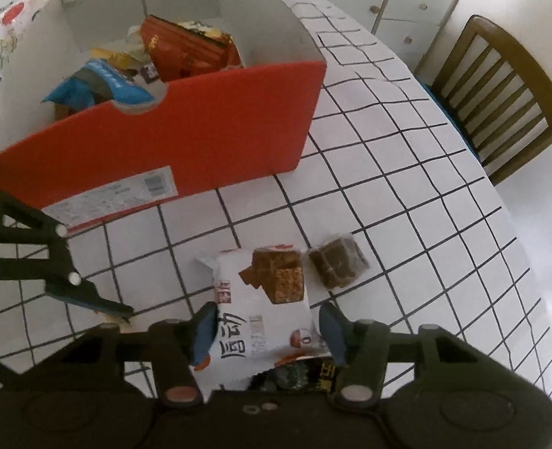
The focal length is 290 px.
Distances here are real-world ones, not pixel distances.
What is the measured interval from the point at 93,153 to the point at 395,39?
2.882 ft

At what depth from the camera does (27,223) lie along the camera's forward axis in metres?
0.12

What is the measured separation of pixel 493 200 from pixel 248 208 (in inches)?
10.07

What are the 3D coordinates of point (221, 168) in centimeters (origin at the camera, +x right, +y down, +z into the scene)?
(-3.7, -3.8, 20.0)

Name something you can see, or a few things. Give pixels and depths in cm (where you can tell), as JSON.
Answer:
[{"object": "orange-red bag", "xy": [184, 48], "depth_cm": 19.1}, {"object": "wooden chair", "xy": [504, 99], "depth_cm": 60.4}, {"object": "small clear-wrapped brown block", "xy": [336, 267]}, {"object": "bench", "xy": [415, 190], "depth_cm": 24.4}, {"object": "blue bag", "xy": [105, 83], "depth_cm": 15.6}, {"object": "white snack packet", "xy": [264, 322], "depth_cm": 13.1}]

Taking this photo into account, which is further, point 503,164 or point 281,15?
point 503,164

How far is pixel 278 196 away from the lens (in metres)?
0.23

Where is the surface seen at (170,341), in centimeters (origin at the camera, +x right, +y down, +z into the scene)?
(-3.1, 3.4, 7.8)

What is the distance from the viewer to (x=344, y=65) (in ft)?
0.99

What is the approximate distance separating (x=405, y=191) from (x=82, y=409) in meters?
0.26

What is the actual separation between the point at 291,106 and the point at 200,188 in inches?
3.61

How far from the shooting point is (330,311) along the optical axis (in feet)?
0.38

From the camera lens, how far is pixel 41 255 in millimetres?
183

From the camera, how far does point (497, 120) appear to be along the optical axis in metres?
0.64

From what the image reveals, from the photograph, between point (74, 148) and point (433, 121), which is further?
point (433, 121)

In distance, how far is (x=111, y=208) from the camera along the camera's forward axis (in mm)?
190

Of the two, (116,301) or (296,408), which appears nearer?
(296,408)

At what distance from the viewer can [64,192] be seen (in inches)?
5.95
